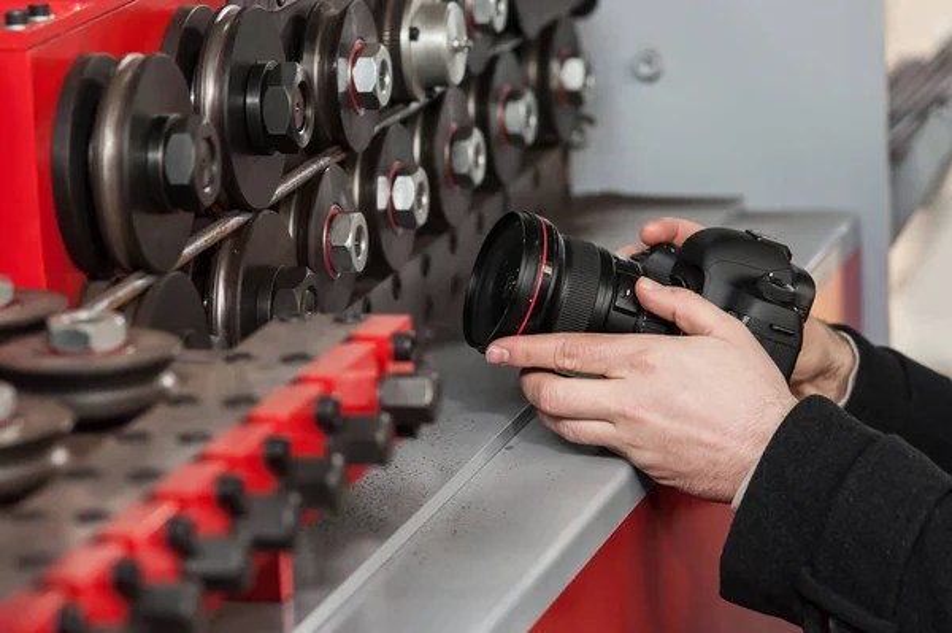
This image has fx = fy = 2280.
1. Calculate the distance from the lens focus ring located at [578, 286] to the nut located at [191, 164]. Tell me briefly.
About 0.3 m.
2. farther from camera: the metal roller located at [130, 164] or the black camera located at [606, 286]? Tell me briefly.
The black camera, it's more distant.
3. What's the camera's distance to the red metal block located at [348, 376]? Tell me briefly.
Somewhere near 1.1 m.
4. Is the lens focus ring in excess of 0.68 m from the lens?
Yes
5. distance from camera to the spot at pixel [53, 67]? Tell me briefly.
The depth is 1.2 m.
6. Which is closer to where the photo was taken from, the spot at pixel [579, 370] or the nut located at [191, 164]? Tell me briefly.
The nut located at [191, 164] is the nearer one.
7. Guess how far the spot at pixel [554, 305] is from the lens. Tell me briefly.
Roughly 1.4 m.
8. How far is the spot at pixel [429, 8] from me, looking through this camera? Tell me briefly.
1.6 m.
